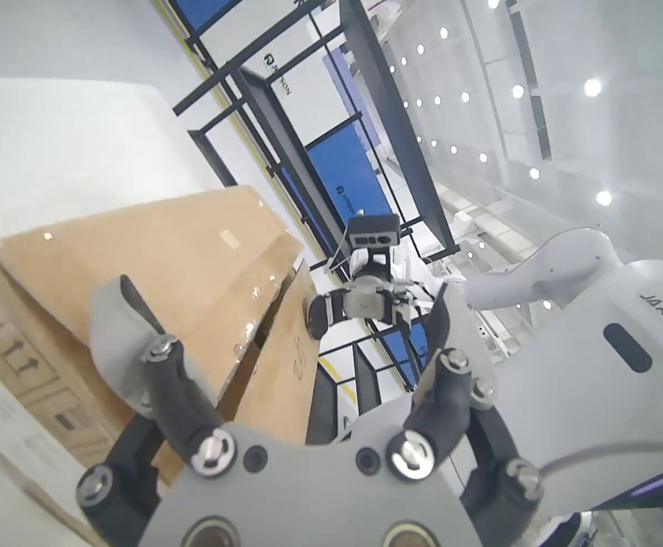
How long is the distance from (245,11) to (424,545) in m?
3.291

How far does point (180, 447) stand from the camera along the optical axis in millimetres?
61

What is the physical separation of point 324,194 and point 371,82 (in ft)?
1.477

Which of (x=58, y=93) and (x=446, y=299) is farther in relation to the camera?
(x=58, y=93)

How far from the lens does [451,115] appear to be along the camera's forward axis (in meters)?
5.693

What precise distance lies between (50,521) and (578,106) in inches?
235.91

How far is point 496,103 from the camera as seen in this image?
194.62 inches

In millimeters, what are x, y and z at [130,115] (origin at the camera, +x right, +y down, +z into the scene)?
(-344, -273, 412)

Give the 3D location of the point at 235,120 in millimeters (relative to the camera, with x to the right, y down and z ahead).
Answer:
(-980, -1576, 2609)

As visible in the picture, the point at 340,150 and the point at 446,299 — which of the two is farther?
the point at 340,150

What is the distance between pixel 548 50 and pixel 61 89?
584.0 centimetres

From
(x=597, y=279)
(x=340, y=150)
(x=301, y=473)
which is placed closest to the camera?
(x=301, y=473)

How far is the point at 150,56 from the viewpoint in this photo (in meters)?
1.601

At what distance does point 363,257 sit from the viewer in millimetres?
441

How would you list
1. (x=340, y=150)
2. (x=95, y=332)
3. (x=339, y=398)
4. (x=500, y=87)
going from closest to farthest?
(x=95, y=332), (x=339, y=398), (x=340, y=150), (x=500, y=87)

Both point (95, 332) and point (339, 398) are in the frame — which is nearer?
point (95, 332)

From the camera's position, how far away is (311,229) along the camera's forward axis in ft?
10.578

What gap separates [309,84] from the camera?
250.8cm

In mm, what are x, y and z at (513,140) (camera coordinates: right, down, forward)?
(3469, -2527, 5078)

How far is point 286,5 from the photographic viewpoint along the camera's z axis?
217.5 cm

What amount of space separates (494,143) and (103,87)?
6517 millimetres

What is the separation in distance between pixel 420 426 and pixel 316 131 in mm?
3060

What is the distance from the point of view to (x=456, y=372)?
0.078 metres
